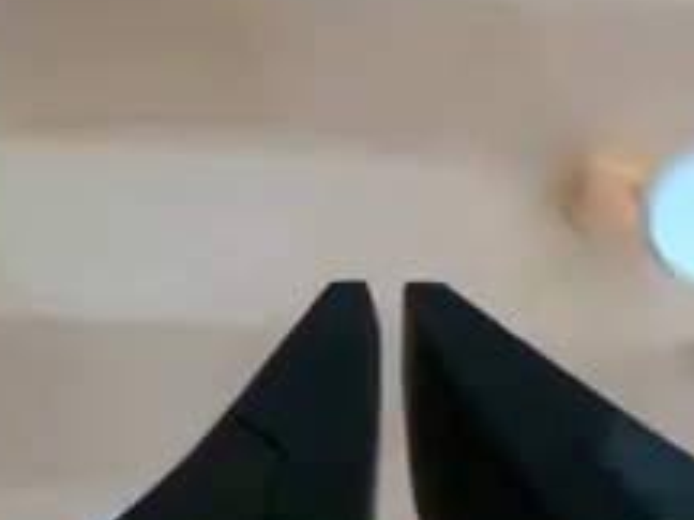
When the surface at (586, 479) and the surface at (608, 30) are compared by distance to the camera, the closer is the surface at (586, 479).
The surface at (204, 235) is at a depth of 26.2 cm.
The distance from the camera to the surface at (470, 85) comes out to 26.2 cm.
In camera coordinates, the surface at (489, 72) has a depth of 26.2 cm.
The distance from the camera to the surface at (194, 348) comes out to 26.6 cm.
The surface at (114, 386) is at a depth of 26.6 cm.
The straight-line distance between the surface at (489, 72) and the surface at (114, 386) is 12.4 cm.
